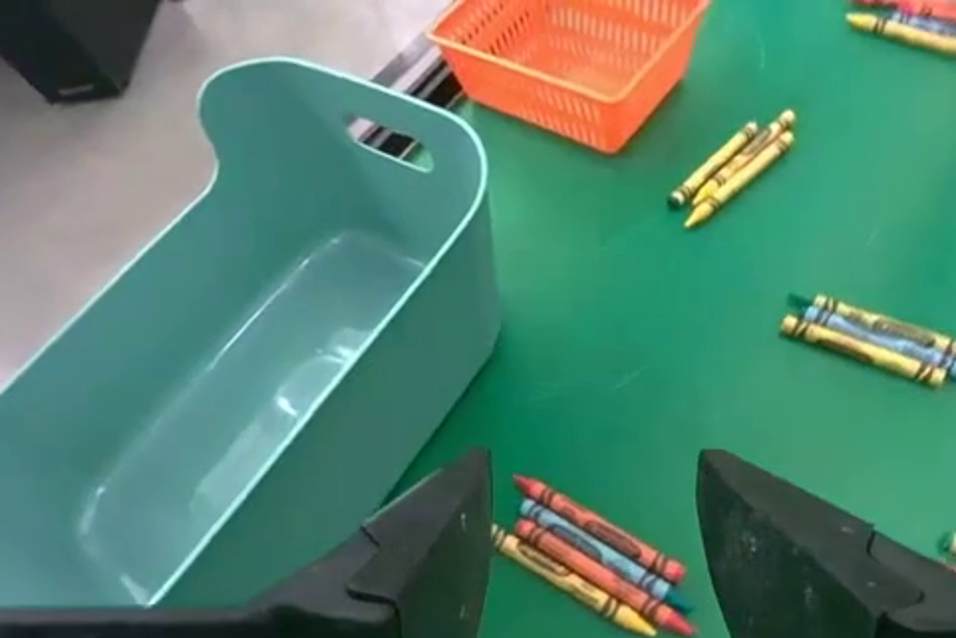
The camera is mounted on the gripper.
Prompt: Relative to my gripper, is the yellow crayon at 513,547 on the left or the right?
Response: Left.

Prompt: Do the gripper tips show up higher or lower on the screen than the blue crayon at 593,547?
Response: In the camera image, the gripper tips appear higher than the blue crayon at 593,547.

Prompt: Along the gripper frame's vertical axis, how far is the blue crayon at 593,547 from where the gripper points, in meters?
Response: The up/down move of the end effector in its own frame that lines it up with the blue crayon at 593,547 is 0.125 meters down.

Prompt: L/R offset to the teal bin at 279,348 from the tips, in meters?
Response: My estimate is 0.165 meters to the left.

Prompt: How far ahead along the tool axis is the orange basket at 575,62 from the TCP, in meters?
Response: 0.410 meters.

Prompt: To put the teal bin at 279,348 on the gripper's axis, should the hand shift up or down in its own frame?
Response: In gripper coordinates, the vertical direction toward the teal bin at 279,348 is down.

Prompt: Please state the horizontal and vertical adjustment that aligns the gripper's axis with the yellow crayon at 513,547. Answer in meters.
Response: In the gripper's frame, pointing the fingers straight at the yellow crayon at 513,547 calls for a shift of 0.022 meters to the left and 0.129 meters down.

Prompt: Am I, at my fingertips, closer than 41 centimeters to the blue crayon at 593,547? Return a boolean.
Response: True

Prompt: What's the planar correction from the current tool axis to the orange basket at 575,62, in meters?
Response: Go 0.015 meters to the right and 0.101 meters up.

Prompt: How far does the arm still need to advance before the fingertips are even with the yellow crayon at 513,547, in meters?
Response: I'd say 0.158 meters.

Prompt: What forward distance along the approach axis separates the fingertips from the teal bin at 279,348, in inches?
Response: 10.4 inches in the pointing direction.

